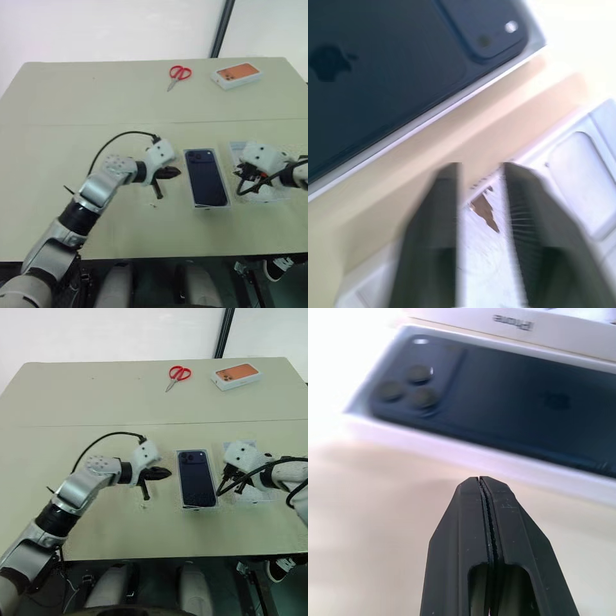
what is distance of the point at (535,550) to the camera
0.061 meters.

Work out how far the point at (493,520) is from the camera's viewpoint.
0.068 meters.

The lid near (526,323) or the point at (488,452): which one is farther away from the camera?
The lid near (526,323).

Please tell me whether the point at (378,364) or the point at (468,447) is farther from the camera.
The point at (378,364).

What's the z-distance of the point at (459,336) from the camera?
0.154 meters.

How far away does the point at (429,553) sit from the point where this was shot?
0.064 meters.

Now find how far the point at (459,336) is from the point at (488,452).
0.086 meters.

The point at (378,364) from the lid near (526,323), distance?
0.098 meters.

